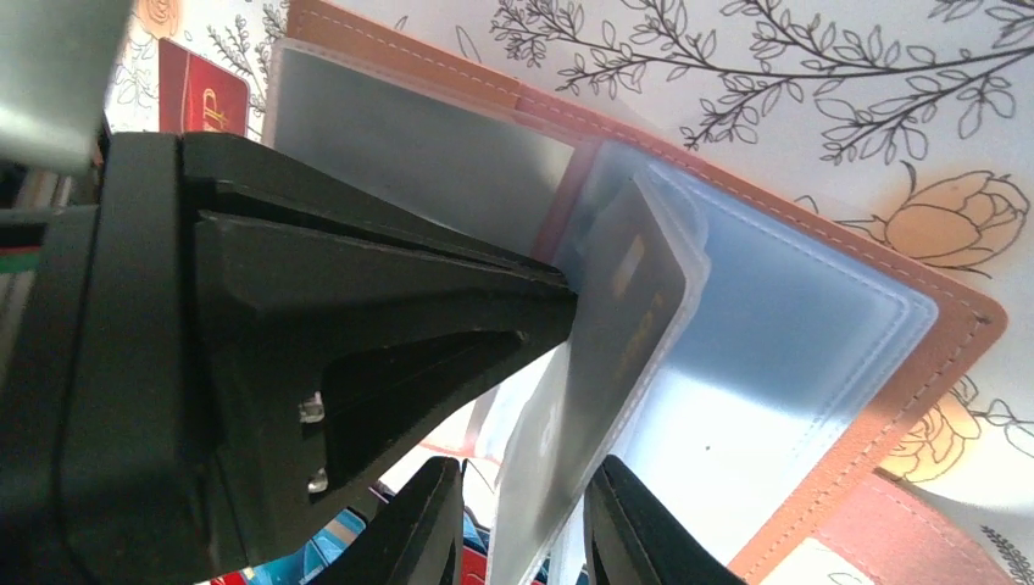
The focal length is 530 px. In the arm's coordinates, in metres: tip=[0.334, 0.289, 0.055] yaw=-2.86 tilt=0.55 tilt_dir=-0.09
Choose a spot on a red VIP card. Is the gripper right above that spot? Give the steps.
Red VIP card: at (203, 94)
Going straight down, the gripper lands at: (556, 456)
Offset right in the image ≈ -0.159 m
Offset up in the image ≈ 0.083 m
Image right, in the arm's axes = (cos(yaw), sin(yaw)) = (cos(-2.86), sin(-2.86)) = (-0.961, -0.278)
Image up, in the arm's axes = (-sin(yaw), cos(yaw)) = (0.278, -0.961)
Move = offset right × image right + offset up × image up = -0.159 × (-0.961, -0.278) + 0.083 × (0.278, -0.961) = (0.176, -0.036) m
Target = tip + move = (0.334, 0.289) + (0.176, -0.036) = (0.510, 0.253) m
Distance to move = √(0.176² + (-0.036)²) = 0.180 m
Lined up (within 0.02 m)? 0.180 ≥ 0.02, so no
